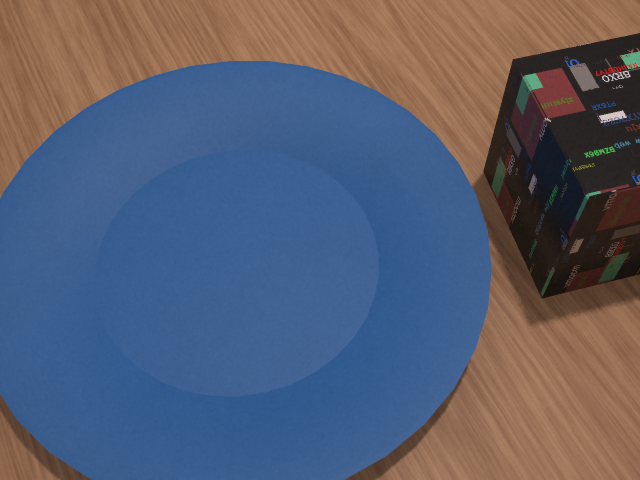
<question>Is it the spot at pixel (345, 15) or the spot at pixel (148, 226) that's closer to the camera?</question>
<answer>Of the spot at pixel (148, 226) and the spot at pixel (345, 15), the one nearer the lens is the spot at pixel (148, 226).</answer>
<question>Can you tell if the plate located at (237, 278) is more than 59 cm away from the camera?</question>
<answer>No</answer>
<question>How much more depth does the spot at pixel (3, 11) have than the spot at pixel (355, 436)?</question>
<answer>Measured from the camera, the spot at pixel (3, 11) sits behind the spot at pixel (355, 436) by 14.2 cm.</answer>
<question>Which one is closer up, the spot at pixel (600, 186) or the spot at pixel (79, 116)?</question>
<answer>Between the spot at pixel (79, 116) and the spot at pixel (600, 186), the nearer to the camera turns out to be the spot at pixel (600, 186).</answer>
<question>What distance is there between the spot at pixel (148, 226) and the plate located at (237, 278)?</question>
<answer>The estimated distance from the plate located at (237, 278) to the spot at pixel (148, 226) is 4.9 cm.</answer>
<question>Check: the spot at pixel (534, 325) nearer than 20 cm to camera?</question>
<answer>No</answer>
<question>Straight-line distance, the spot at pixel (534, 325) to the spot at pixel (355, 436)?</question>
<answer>The 3D distance between the spot at pixel (534, 325) and the spot at pixel (355, 436) comes to 9.3 cm.</answer>
